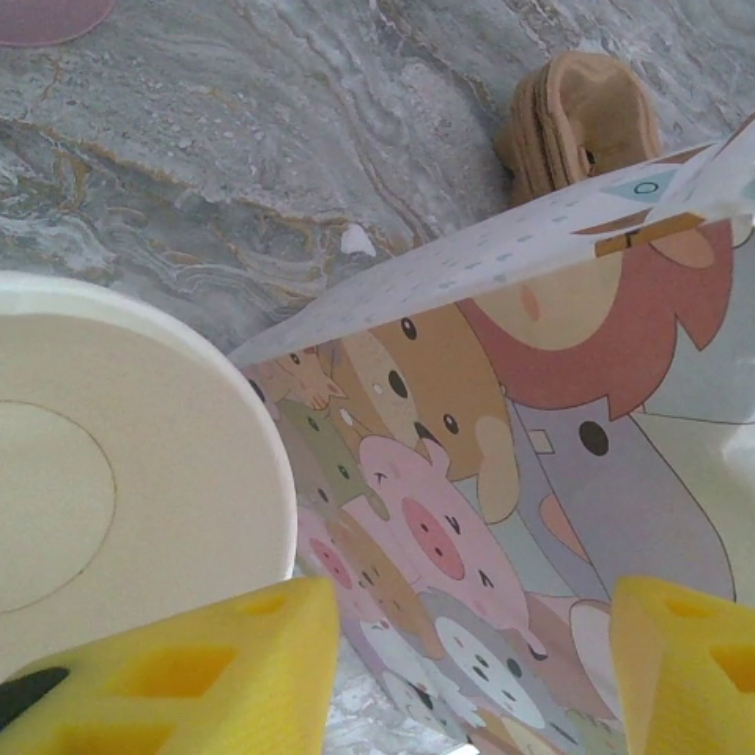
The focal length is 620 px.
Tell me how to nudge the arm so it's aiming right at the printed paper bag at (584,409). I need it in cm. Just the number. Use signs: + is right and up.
(2.1, 1.7)
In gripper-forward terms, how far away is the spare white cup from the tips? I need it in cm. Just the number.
8.6
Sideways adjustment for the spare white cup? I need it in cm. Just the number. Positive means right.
-12.1
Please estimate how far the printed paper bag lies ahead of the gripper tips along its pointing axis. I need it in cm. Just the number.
3.3
